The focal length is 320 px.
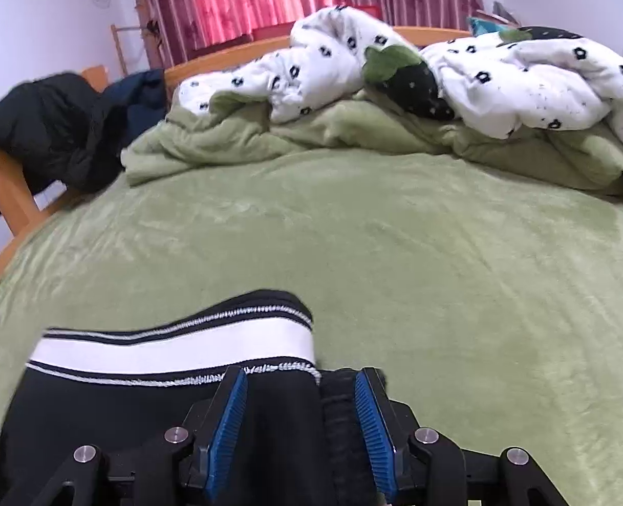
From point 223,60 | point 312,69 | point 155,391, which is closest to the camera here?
point 155,391

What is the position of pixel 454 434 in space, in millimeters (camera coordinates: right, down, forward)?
(97, 117, 169)

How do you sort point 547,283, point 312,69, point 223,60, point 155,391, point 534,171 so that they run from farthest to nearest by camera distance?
1. point 223,60
2. point 312,69
3. point 534,171
4. point 547,283
5. point 155,391

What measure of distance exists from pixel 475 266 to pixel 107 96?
1002 millimetres

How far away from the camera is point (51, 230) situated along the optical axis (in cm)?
60.5

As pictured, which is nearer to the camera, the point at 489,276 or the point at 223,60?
the point at 489,276

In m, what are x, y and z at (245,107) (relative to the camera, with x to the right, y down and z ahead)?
(-0.131, -0.302, 0.592)

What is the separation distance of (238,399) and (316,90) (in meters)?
0.555

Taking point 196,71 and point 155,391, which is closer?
point 155,391

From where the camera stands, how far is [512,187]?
0.421m

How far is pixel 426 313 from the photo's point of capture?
0.838 feet

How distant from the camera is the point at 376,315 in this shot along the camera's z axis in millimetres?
262

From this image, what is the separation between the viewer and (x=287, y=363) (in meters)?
0.153

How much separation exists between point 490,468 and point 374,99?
0.602m

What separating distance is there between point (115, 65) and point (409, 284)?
2.187 metres

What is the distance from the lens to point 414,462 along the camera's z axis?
0.063 metres

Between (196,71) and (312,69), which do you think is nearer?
(312,69)

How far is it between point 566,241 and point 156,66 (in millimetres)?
2591

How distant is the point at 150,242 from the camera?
0.435 metres

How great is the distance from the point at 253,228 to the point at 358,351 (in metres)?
0.231

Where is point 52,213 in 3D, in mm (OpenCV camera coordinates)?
(-716, -143, 664)

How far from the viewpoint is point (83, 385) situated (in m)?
0.167

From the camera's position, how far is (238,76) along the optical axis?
1.793 feet
